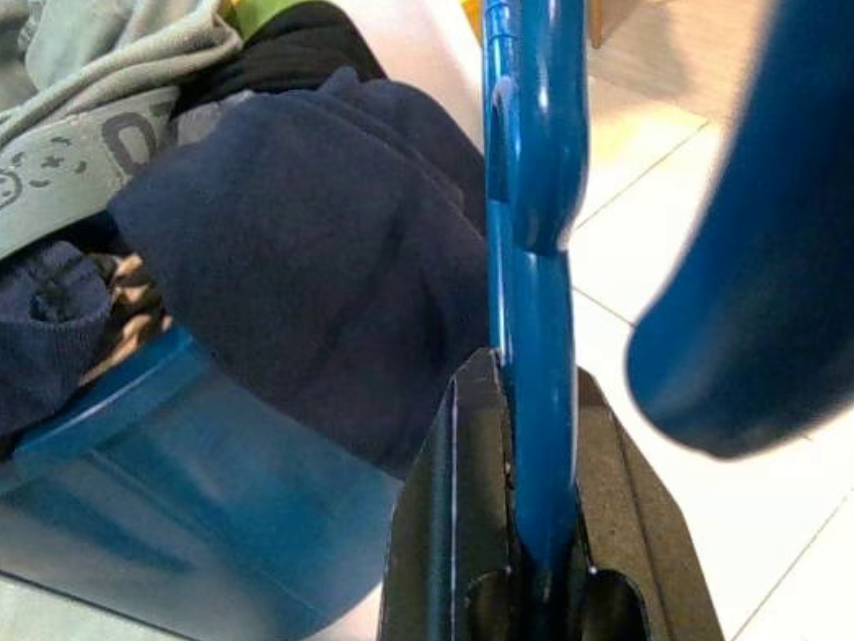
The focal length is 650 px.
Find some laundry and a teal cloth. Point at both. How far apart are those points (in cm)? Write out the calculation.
Laundry: at (325, 261), depth ≈ 20.7 cm
Teal cloth: at (101, 17), depth ≈ 25.6 cm
Difference across the image ≈ 13.9 cm
Depth difference = 25.6 − 20.7 = 4.9 cm
Total distance = √(difference across the image² + depth difference²) = √(13.9² + 4.9²) = 14.7 cm
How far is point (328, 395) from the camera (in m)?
0.221
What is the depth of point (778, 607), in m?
0.647
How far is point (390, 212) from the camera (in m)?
0.216
